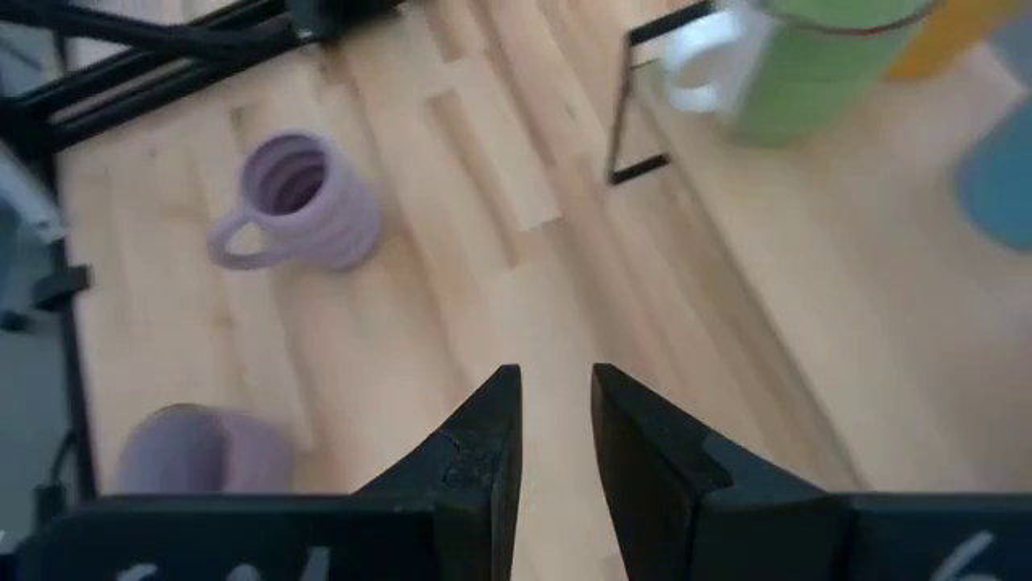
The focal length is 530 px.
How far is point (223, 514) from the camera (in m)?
0.035
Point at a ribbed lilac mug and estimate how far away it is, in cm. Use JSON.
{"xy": [310, 171], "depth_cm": 43.5}
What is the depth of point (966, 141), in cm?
29.2
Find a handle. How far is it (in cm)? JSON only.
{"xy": [707, 33], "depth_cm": 24.0}
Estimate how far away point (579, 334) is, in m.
0.438
